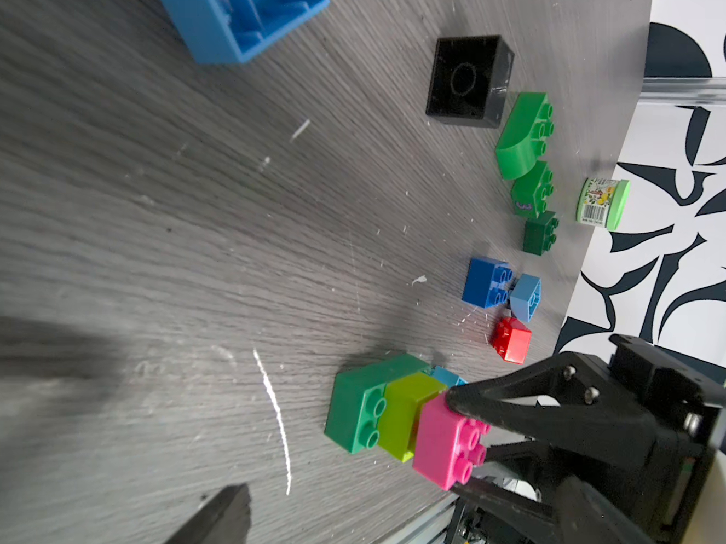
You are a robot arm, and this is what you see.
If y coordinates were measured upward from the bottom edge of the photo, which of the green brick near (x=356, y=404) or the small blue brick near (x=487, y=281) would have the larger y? the small blue brick
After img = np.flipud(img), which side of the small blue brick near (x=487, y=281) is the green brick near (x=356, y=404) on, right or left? left
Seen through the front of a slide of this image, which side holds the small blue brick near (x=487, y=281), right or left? right
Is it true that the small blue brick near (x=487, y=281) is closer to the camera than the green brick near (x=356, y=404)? no
